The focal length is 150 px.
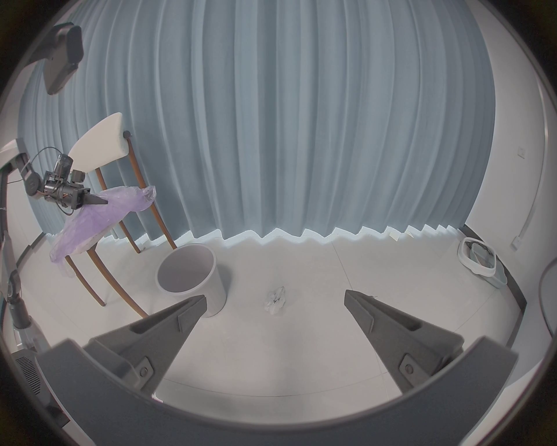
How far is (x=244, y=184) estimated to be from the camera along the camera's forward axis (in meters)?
0.775

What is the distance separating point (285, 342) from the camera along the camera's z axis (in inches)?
17.90

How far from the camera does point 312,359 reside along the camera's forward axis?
0.401 metres

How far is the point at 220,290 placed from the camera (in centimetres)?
52.9

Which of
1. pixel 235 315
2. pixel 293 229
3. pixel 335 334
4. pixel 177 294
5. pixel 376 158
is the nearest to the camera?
pixel 177 294

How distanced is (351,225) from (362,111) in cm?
64.0

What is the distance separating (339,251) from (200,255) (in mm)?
717

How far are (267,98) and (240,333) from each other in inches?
37.07

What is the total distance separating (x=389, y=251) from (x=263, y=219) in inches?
31.61

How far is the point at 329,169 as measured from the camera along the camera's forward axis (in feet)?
2.276

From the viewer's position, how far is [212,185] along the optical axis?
26.73 inches

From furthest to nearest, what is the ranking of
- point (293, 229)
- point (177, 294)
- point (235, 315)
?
point (293, 229) → point (235, 315) → point (177, 294)

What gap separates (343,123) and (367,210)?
51.1 centimetres

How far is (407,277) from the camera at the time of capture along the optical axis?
636 millimetres

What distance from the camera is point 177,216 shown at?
0.841 meters

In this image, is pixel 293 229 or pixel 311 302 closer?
pixel 311 302

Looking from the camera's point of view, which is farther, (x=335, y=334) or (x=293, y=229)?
(x=293, y=229)

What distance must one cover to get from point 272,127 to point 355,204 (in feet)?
1.992

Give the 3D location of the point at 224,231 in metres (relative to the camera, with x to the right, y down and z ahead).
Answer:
(-0.308, 0.043, 0.846)

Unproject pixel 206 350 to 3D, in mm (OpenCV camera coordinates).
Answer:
(-258, 456, 415)

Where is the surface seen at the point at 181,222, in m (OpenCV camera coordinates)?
(-0.626, -0.008, 0.872)

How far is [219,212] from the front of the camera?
763 millimetres

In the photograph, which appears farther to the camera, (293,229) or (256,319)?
(293,229)
